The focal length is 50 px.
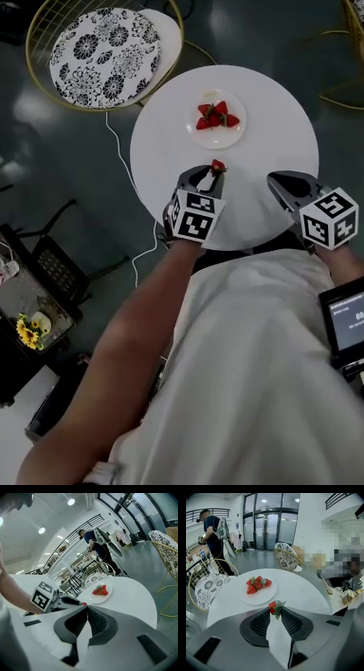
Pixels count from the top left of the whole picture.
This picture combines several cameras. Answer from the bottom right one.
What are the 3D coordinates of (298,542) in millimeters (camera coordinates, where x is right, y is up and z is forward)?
(1227, 2072, 2267)

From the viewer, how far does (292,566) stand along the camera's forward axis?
60.5 cm

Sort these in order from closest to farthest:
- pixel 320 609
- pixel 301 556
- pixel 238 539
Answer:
pixel 320 609, pixel 301 556, pixel 238 539

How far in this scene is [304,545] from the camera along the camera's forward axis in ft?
7.32

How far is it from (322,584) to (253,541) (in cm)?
443.4

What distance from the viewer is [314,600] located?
0.614 ft

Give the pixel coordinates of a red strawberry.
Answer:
[273,606]

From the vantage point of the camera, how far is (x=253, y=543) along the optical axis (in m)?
3.05

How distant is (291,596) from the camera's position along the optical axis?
197mm

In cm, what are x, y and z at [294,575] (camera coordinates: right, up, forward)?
(12.2, 4.3, 30.6)

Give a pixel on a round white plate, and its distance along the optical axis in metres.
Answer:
(262, 596), 0.177 metres

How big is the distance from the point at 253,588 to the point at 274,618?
120 mm

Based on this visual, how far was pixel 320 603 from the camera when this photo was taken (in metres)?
0.18

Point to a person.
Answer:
[215,538]

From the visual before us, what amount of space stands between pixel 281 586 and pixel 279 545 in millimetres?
516

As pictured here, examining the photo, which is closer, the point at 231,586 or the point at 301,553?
the point at 231,586

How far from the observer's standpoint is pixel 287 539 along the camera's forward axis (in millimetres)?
2489

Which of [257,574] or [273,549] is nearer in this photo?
[257,574]

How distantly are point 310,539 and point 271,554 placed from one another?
2.27 metres

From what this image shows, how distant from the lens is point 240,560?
2.06m
